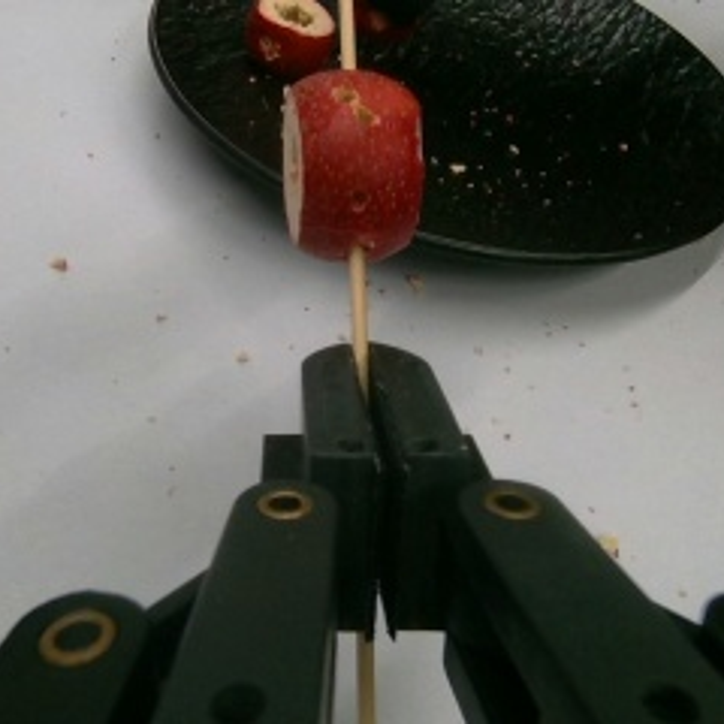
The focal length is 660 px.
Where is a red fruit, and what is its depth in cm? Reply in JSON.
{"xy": [351, 113], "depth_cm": 9.3}
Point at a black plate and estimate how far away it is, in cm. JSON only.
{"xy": [586, 131], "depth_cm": 23.2}
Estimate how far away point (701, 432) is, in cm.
16.9
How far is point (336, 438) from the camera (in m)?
0.081
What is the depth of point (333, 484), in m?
0.078
